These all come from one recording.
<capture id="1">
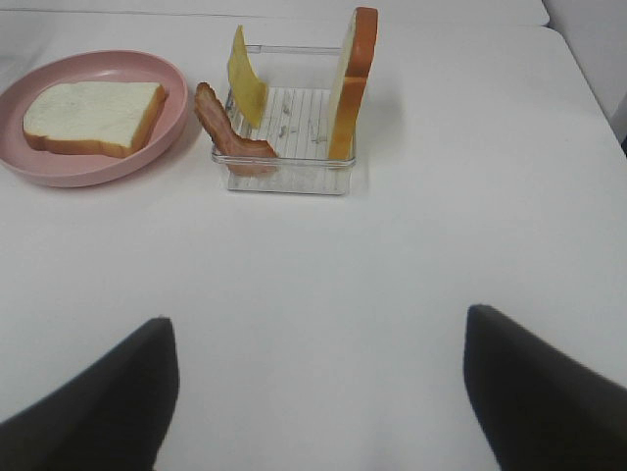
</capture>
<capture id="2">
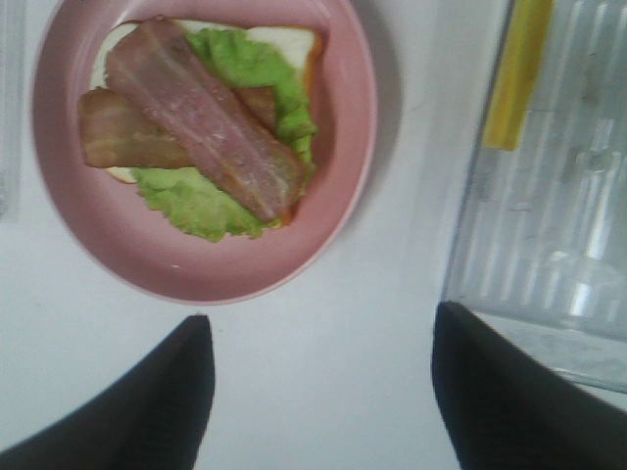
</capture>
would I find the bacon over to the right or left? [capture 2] left
